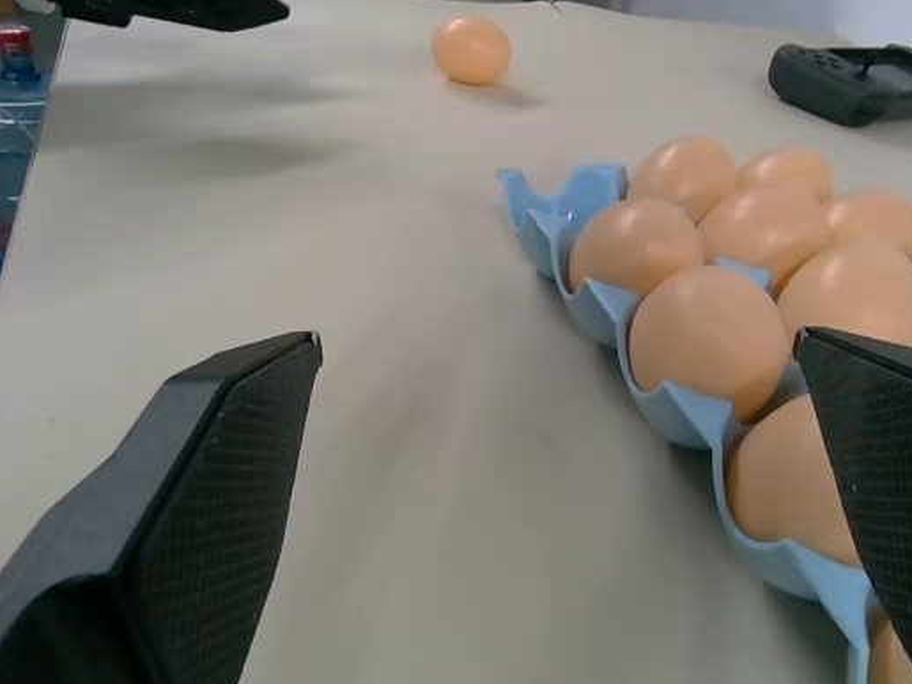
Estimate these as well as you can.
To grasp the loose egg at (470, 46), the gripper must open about 5 cm.
